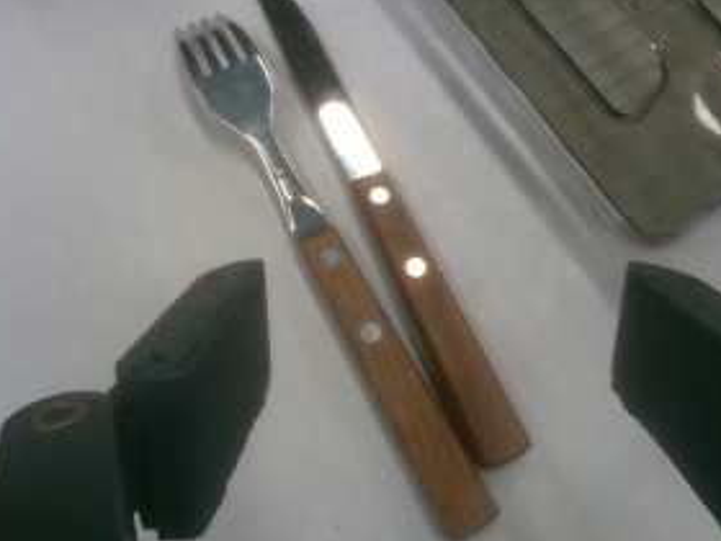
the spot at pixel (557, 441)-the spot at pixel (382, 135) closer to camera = The spot at pixel (557, 441).
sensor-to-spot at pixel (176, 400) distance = 6.7cm.
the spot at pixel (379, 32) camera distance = 21.5cm.
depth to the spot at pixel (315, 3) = 21.9cm.
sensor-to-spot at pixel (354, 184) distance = 18.7cm.
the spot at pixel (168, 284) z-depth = 18.2cm.
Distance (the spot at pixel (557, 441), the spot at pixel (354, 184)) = 10.3cm.
